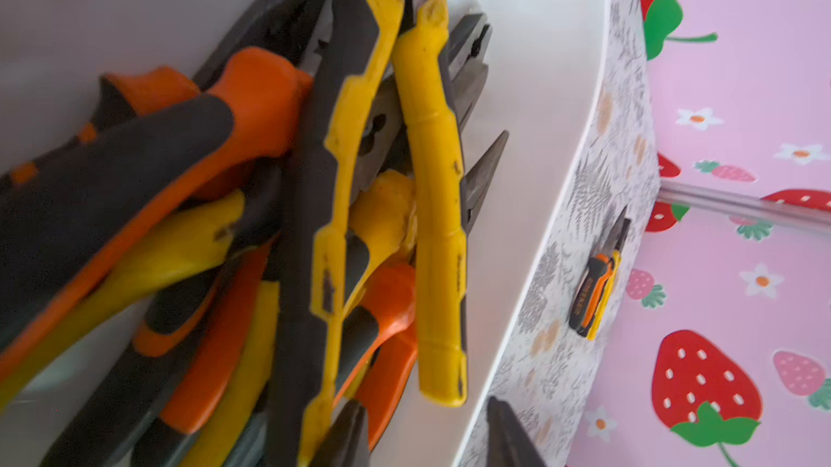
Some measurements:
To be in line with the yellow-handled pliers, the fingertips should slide 1 cm left.
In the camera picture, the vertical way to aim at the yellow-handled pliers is up.
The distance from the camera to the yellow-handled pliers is 9 cm.
